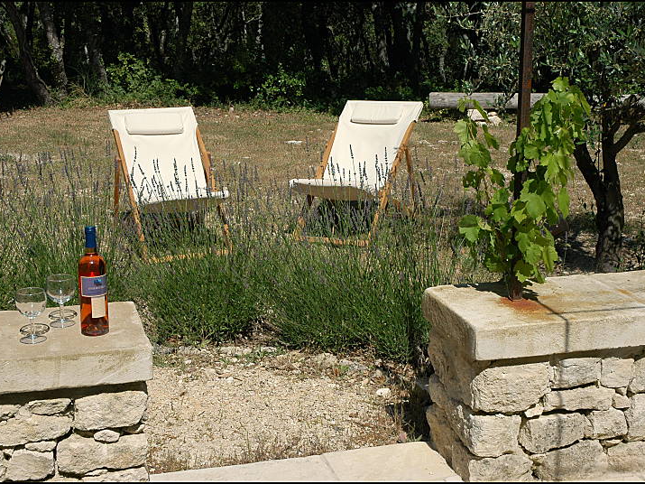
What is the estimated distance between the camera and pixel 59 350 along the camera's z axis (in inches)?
93.5

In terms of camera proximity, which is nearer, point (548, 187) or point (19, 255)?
point (548, 187)

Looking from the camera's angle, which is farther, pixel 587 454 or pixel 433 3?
pixel 433 3

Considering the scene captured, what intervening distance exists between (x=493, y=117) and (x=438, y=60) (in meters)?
6.87

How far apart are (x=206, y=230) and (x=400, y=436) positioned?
62.9 inches

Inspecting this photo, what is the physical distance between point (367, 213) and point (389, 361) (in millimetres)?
743

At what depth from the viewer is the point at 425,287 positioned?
363 cm

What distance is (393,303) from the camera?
3.60 m

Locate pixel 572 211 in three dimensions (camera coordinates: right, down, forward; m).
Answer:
(2.08, -0.25, 6.81)

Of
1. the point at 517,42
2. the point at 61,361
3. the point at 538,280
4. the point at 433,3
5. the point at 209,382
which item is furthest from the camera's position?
the point at 433,3

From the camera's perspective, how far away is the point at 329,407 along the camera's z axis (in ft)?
11.0

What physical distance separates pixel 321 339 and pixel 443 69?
47.5 feet

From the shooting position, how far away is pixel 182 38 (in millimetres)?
15267

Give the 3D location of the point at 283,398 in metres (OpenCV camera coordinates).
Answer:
(-0.16, 0.66, 3.42)

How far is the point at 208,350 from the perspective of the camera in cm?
389

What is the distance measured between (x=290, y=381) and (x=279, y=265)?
23.8 inches

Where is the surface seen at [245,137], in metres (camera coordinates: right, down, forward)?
(-1.05, -1.43, 11.18)

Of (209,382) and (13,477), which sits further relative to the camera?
(209,382)

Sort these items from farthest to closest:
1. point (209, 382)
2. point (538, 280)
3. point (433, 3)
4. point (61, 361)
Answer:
point (433, 3)
point (209, 382)
point (538, 280)
point (61, 361)

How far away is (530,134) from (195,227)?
6.65ft

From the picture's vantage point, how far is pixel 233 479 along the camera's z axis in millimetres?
2527

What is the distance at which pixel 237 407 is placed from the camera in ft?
10.9

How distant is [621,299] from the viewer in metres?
2.70
